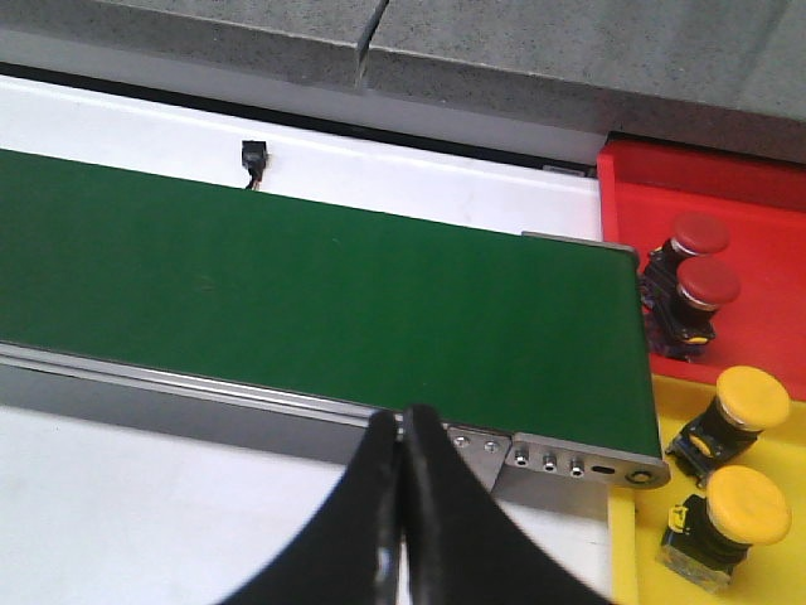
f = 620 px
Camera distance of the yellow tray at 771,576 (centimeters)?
34.5cm
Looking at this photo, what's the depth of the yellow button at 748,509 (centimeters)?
29.0cm
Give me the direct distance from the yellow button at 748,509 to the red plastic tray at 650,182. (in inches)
13.4in
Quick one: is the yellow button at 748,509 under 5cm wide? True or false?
True
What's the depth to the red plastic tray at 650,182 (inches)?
22.1in
